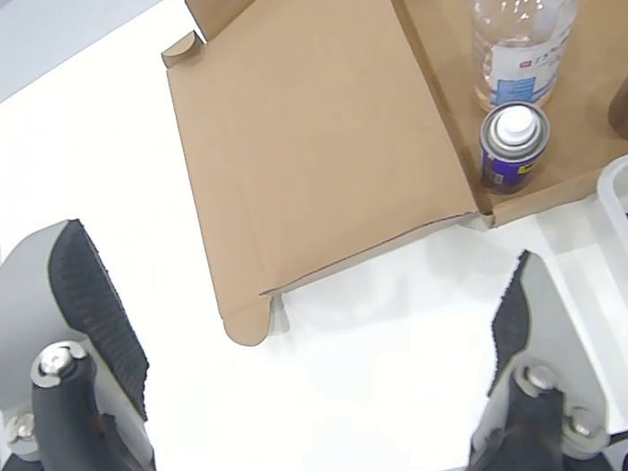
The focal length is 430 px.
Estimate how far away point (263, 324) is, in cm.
39.9
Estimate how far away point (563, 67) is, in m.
0.373
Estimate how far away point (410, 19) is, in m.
0.424
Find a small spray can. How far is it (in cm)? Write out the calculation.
Pixel: (514, 134)
Opposite edges: (480, 148), (545, 148)
Apparent span = 545 - 480 = 65 px
Actual span: about 4.1 cm
Depth = focal length * actual span / apparent span = 430 * 4.1 / 65 = 27.1 cm
